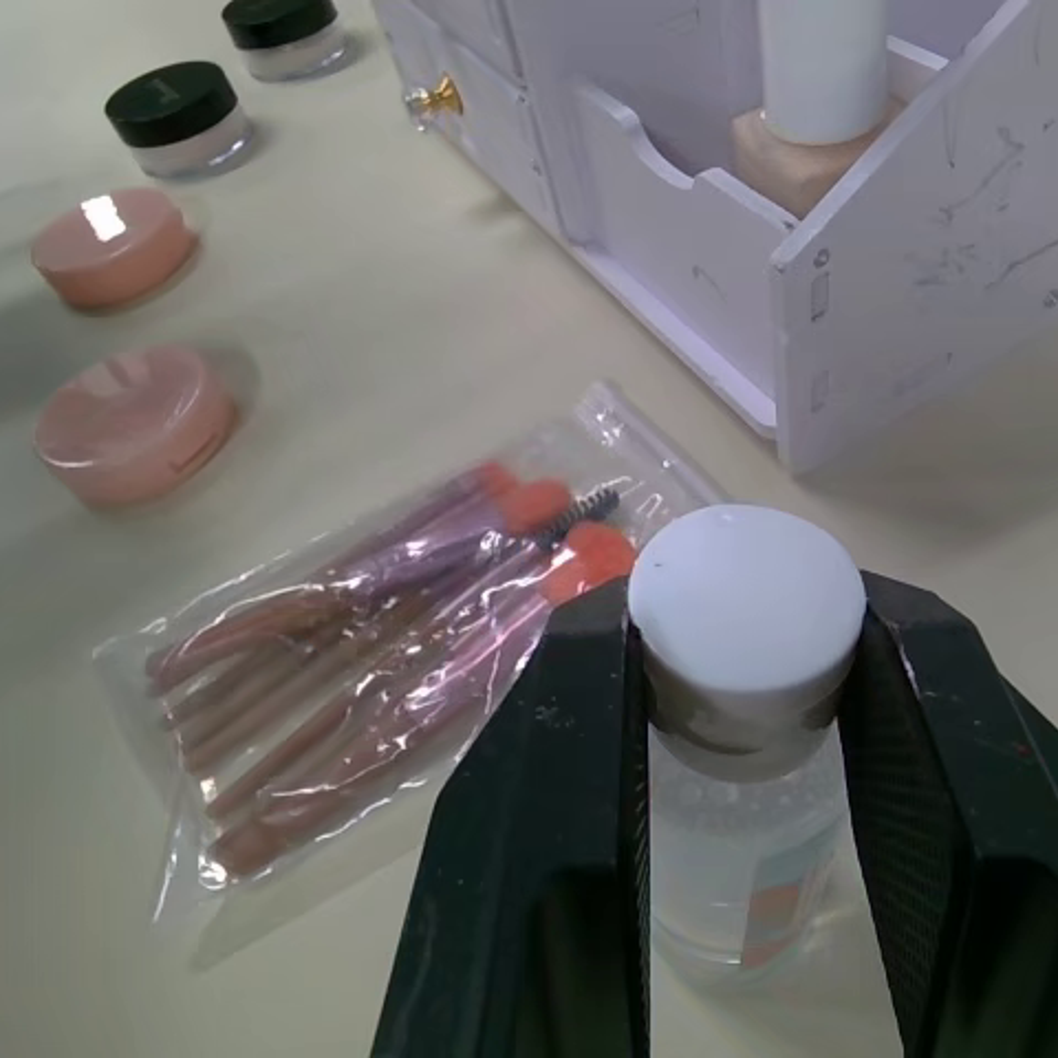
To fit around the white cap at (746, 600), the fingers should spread 21 millimetres.
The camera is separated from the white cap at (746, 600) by 82 millimetres.
